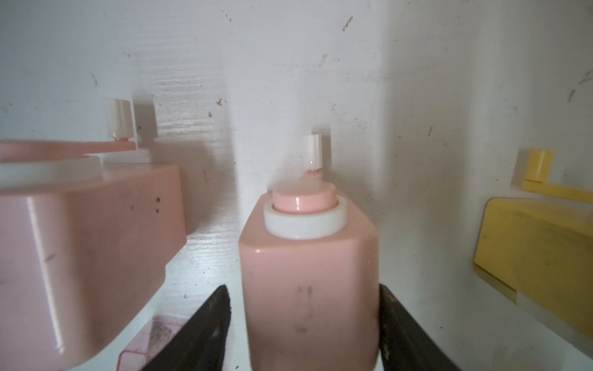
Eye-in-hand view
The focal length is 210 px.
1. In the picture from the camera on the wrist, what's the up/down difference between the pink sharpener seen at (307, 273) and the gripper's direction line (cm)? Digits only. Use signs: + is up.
3.0
